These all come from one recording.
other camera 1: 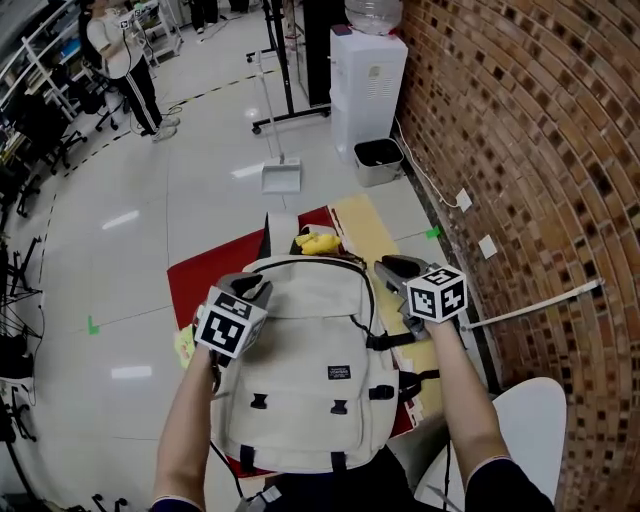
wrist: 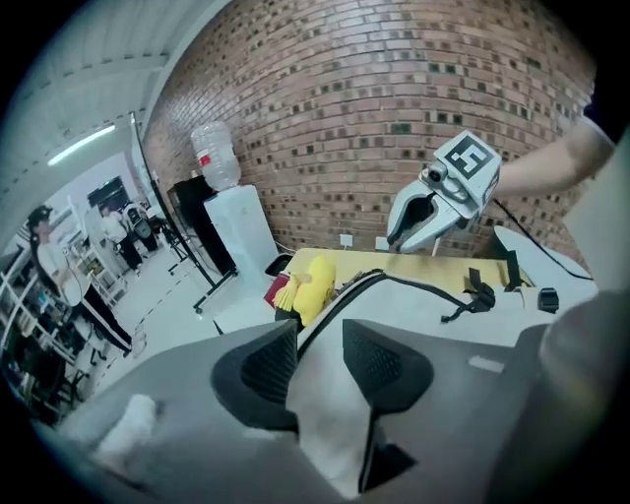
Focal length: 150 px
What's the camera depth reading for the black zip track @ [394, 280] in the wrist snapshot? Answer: Depth: 222 mm.
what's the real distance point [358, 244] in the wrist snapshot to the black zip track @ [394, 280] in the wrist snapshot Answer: About 835 mm apart.
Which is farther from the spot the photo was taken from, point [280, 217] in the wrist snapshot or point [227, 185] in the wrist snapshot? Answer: My answer is point [280, 217] in the wrist snapshot.
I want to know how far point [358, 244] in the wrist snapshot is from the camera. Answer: That's 1035 mm.
